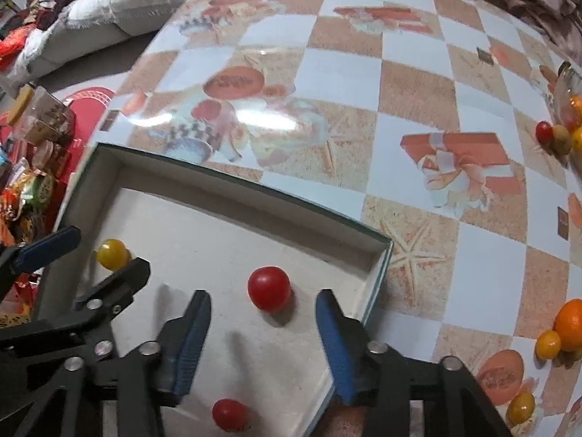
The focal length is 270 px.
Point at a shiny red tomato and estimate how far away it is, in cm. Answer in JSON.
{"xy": [269, 288], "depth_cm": 12.9}
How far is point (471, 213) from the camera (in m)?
0.13
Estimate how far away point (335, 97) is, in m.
0.17
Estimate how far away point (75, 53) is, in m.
1.08
